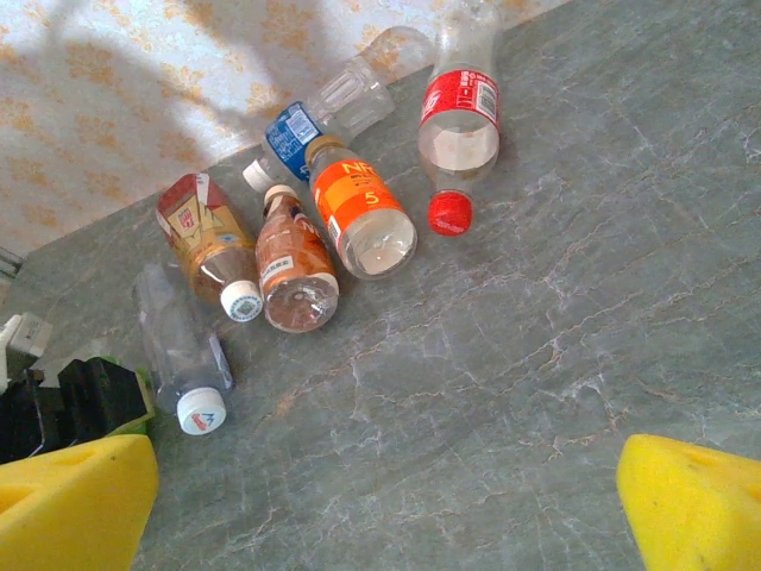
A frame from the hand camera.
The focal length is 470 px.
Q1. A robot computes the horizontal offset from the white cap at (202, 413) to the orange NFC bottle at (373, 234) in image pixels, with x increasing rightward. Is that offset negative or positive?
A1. positive

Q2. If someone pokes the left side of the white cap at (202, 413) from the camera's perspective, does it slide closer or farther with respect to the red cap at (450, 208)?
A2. closer

